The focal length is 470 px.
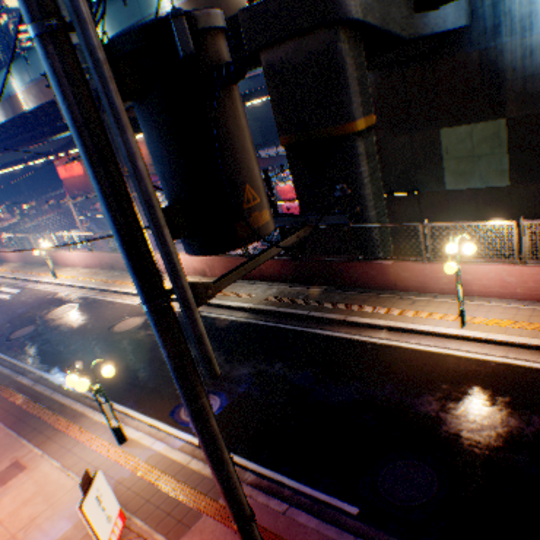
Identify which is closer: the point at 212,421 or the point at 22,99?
the point at 212,421

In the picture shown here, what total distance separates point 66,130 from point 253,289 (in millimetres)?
23755

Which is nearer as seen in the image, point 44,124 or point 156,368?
point 156,368

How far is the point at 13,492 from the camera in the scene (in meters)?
10.4

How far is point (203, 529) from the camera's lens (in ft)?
26.5

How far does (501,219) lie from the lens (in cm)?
2290

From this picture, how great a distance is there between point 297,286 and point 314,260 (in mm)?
1377

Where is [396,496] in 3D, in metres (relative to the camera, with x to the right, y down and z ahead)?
(2.22, 4.01, 7.90)

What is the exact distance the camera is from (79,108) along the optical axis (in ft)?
9.64

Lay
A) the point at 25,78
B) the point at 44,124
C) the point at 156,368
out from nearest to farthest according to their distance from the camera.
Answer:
1. the point at 156,368
2. the point at 25,78
3. the point at 44,124

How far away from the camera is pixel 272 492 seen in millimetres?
8699

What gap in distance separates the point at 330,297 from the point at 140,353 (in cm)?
680

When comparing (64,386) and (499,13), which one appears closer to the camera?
(64,386)

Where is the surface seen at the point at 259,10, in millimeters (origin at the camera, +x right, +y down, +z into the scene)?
(-342, -8204, 15606)

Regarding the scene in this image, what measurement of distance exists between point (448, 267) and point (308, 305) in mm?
5546

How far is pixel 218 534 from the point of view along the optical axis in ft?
25.8

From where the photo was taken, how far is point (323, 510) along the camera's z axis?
8025mm

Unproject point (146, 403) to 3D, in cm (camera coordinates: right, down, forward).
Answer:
(-346, 379, 1289)

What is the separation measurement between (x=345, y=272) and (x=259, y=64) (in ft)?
37.2

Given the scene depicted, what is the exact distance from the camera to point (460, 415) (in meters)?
9.35

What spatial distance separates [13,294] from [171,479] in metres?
23.3

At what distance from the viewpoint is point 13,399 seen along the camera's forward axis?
583 inches

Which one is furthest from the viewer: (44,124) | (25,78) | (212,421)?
(44,124)
